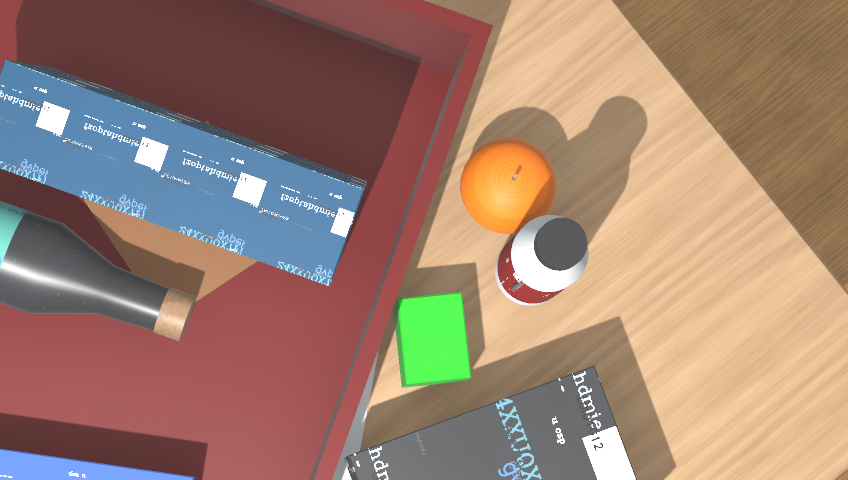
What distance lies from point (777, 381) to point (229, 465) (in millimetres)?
361

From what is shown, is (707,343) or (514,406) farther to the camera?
(707,343)

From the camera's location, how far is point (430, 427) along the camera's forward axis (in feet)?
4.165

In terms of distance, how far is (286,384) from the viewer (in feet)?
4.360

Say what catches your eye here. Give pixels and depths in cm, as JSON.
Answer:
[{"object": "bottle", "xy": [542, 260], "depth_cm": 121.4}, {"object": "block", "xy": [431, 339], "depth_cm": 130.3}]

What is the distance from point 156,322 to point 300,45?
21.1 cm

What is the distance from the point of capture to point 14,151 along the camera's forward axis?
117.9 cm

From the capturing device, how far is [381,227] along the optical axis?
1347mm

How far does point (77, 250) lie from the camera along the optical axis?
1281 millimetres

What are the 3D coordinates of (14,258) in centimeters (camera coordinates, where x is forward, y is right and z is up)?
(126.6, -25.0, -1.1)

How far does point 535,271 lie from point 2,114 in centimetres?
32.5

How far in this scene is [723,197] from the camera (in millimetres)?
1372

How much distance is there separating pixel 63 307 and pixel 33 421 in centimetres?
8.3

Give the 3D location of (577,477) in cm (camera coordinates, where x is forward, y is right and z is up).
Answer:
(127.3, 9.4, -14.6)

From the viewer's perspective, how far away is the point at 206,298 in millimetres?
1332

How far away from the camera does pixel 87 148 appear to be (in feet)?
3.869
